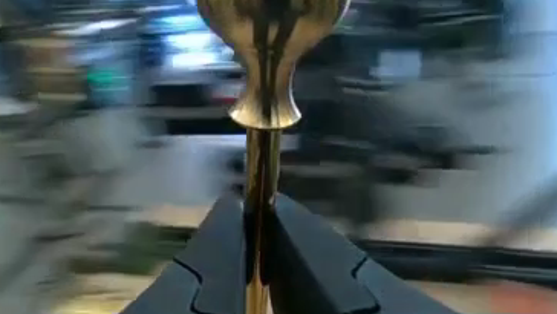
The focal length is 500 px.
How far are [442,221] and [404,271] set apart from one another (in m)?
0.154

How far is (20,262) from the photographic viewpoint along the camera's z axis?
2.257 m

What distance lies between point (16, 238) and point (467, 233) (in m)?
2.348

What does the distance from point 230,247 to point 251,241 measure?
0.73 inches

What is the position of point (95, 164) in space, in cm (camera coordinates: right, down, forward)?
(-107.3, 4.7, 279.2)

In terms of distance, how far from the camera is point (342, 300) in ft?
0.216

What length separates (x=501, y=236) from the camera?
82.1 centimetres

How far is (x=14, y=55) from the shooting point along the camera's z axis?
3397 mm

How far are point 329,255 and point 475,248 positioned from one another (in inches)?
30.37

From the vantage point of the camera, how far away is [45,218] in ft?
8.590

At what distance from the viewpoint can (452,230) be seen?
837mm

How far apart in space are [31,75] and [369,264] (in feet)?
12.606

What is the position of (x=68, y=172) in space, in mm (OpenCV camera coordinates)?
(-1258, 95, 2824)

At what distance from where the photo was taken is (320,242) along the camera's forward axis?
0.084 m

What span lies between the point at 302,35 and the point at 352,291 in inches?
1.62

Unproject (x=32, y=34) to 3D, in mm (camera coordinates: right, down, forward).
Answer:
(-1795, -895, 3359)

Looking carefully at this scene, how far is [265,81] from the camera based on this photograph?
0.087m

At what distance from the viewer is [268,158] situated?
95mm
